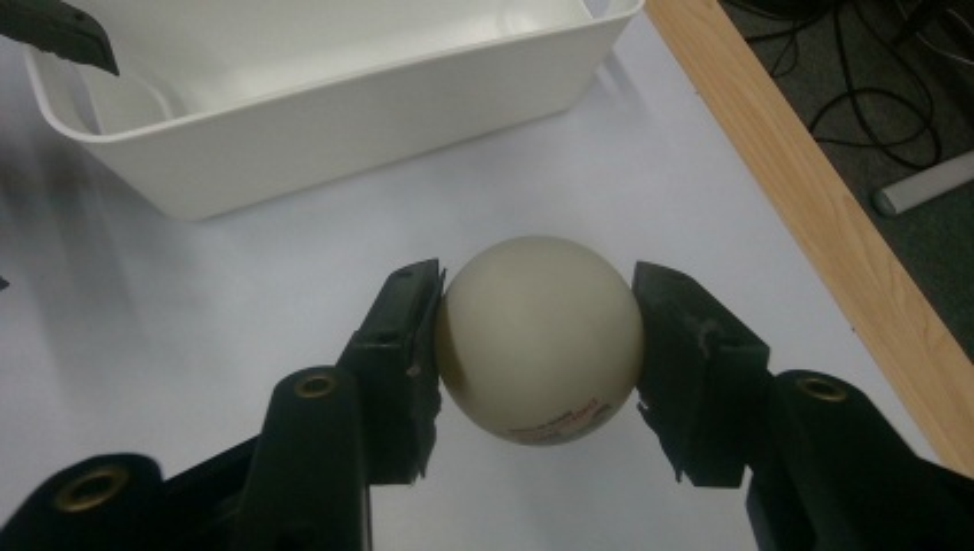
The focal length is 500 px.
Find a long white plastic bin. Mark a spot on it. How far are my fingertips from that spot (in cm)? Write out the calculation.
Where the fingertips would meet: at (525, 304), depth ≈ 11.2 cm
Long white plastic bin: at (274, 95), depth ≈ 20.1 cm
Forward = object depth − fingertip depth = 20.1 − 11.2 = 8.9 cm
Right of the fingertips ≈ -9.5 cm
Down from the fingertips ≈ -7.9 cm
Straight-line distance = √(forward² + right² + down²) = √(8.9² + (-9.5)² + (-7.9)²) = 15.2 cm
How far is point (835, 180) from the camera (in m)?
0.398
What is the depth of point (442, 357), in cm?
9.1
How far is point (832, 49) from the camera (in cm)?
134.6
